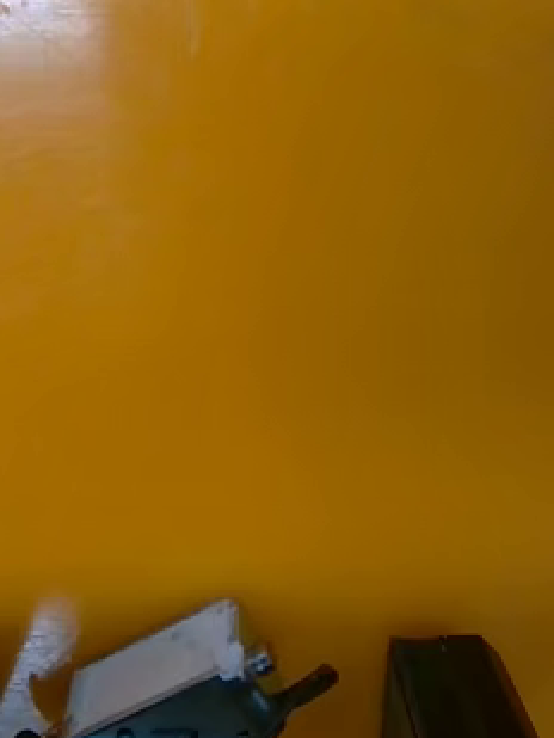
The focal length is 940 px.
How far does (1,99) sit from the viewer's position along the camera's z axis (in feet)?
0.274

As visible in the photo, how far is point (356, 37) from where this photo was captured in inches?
3.34

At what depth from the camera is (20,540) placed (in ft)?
0.329

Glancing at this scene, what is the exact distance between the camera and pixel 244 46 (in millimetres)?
84

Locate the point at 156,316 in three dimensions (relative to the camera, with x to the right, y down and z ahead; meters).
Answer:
(-0.012, -0.005, 0.093)

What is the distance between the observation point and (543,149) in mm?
91

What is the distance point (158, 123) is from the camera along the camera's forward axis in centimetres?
8.6

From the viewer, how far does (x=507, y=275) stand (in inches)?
3.74

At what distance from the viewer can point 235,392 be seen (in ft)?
0.317

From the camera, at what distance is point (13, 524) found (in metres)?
0.100

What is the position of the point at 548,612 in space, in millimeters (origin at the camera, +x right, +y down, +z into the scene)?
(29, 26, 110)

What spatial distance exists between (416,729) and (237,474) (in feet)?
0.094

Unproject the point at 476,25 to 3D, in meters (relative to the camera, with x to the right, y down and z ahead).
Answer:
(0.019, -0.032, 0.086)

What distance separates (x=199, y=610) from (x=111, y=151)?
0.162 feet

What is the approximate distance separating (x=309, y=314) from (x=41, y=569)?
40 mm

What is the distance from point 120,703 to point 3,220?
0.050 meters

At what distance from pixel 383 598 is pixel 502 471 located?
1.9cm

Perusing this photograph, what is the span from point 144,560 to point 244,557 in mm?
11

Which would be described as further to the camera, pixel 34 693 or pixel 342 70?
pixel 34 693
